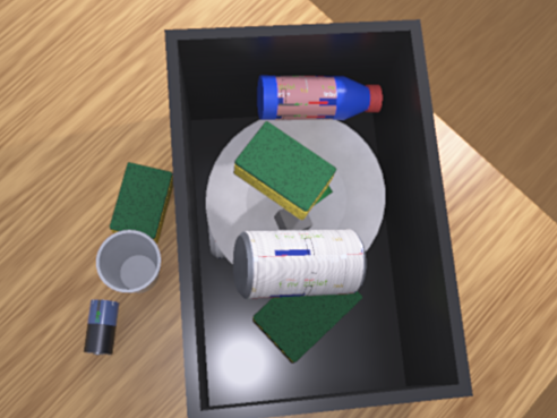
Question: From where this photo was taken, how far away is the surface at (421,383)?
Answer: 0.784 metres.

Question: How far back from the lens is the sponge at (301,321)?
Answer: 0.834 metres.

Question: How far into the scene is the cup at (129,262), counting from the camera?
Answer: 0.878 metres.

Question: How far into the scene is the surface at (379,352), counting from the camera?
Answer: 0.868 metres.

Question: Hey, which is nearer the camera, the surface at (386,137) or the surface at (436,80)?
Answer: The surface at (386,137).

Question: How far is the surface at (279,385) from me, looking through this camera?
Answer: 0.852 metres.

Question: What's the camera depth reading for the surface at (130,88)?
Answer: 0.938 metres.

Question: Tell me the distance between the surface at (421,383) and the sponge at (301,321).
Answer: 0.154 metres.

